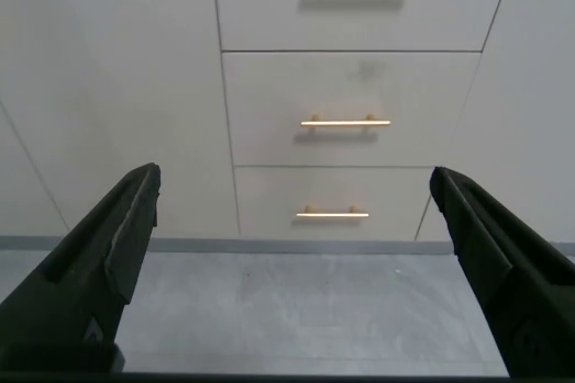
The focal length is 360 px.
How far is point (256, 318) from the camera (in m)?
0.798
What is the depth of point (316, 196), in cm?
81.5
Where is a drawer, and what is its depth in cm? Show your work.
Pixel: (406, 87)
Edges: (229, 109), (461, 109)
Size in pixels = 461 - 229 = 232 px
True size ≈ 43.2 cm
Depth = focal length * true size / size in pixels = 360 * 43.2 / 232 = 67.0 cm
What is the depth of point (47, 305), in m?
0.074
